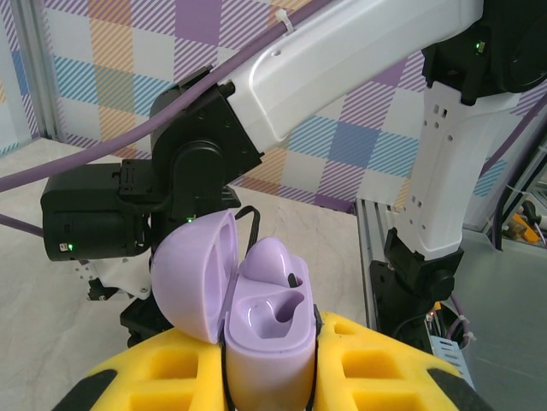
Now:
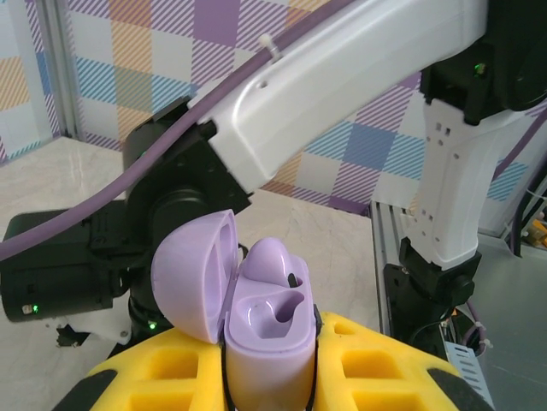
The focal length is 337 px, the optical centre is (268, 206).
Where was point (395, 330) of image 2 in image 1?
[382, 326]
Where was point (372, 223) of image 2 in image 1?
[357, 221]
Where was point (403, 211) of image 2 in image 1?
[388, 207]
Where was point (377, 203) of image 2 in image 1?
[362, 200]
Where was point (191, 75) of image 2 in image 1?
[174, 74]
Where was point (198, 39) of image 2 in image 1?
[180, 38]
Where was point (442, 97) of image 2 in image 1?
moved
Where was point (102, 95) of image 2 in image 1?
[82, 95]
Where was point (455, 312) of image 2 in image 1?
[439, 306]
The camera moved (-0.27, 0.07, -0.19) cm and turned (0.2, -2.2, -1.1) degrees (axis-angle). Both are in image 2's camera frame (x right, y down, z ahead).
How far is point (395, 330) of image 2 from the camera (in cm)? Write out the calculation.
Same point in image 1: (382, 326)
Lens distortion: small
Without the rotation = (382, 326) rotated by (-0.2, 2.2, 1.1) degrees = (394, 331)
Parallax in x = 394 − 395 = -1 px, too small to triangulate
Depth ≈ 45.8 cm
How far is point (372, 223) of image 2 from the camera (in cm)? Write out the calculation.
Same point in image 1: (357, 221)
Lens distortion: small
Without the rotation = (357, 221) rotated by (-0.2, 2.2, 1.1) degrees = (371, 224)
Parallax in x = 371 − 372 = -1 px, too small to triangulate
Depth ≈ 68.5 cm
